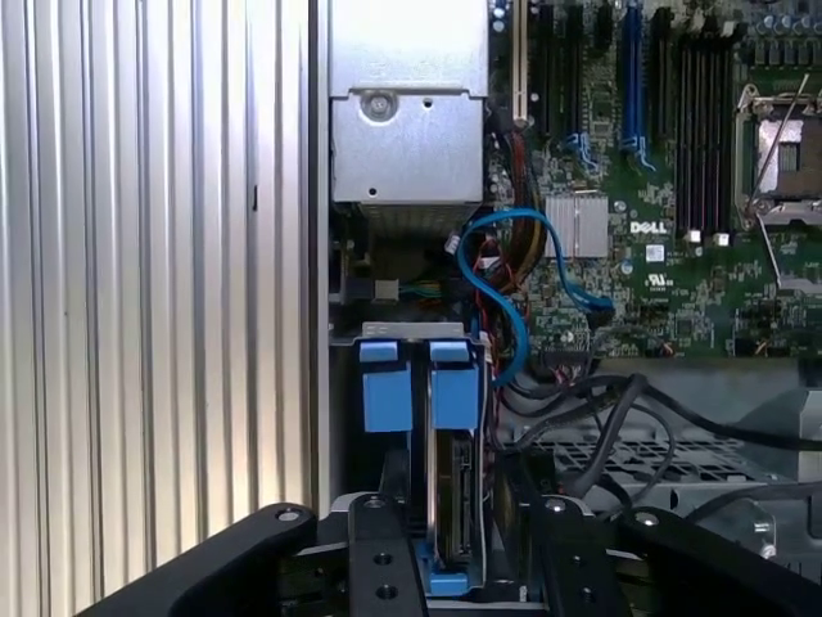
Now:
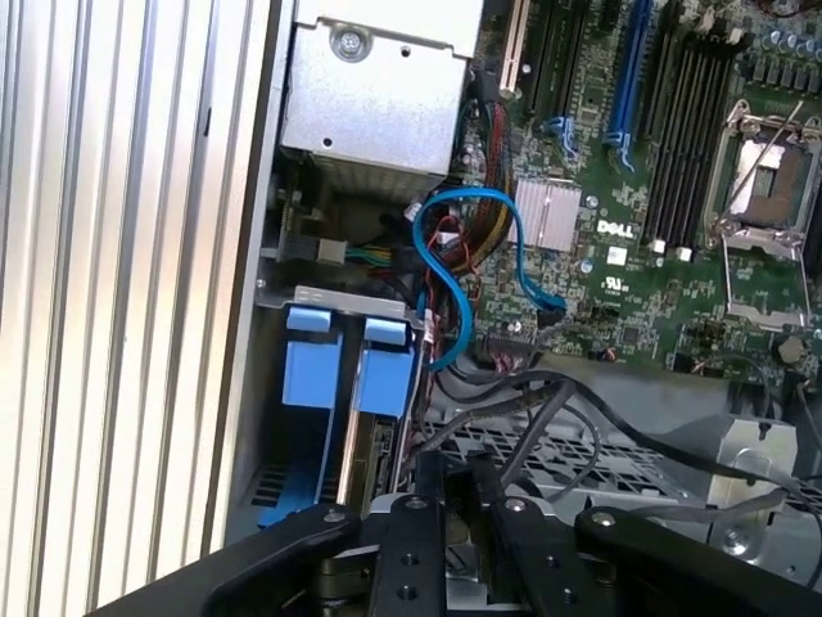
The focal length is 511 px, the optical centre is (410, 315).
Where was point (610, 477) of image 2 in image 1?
[692, 470]
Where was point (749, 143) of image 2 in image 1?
[765, 123]
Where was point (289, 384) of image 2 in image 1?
[369, 413]
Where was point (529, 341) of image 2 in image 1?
[584, 349]
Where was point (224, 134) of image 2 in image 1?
[271, 206]
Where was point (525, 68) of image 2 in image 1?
[534, 97]
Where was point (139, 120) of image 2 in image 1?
[196, 207]
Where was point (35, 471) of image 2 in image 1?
[142, 539]
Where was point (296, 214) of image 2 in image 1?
[350, 260]
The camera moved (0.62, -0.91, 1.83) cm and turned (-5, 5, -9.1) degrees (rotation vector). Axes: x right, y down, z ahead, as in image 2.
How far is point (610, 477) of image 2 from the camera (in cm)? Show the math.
Match in image 1: (692, 470)
Lens distortion: small
Without the rotation = (692, 470) rotated by (5, -5, 9.1) degrees = (608, 454)
Shift in y = 454 - 477 = -23 px
Pixels from centre = 454 - 315 = 139 px
Depth = (focal length * move down - pixels from centre * move ahead) / shift = (511 * (-0.91) - 139 * 1.83) / (-23) = (-465.01 - 254.37) / (-23) = -719.38 / (-23) = 31.3 cm
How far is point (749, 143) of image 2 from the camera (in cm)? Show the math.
Match in image 1: (765, 123)
Lens distortion: small
Without the rotation = (765, 123) rotated by (5, -5, 9.1) degrees = (740, 138)
Shift in x = 740 - 749 = -9 px, too small to triangulate
Depth: about 35.1 cm
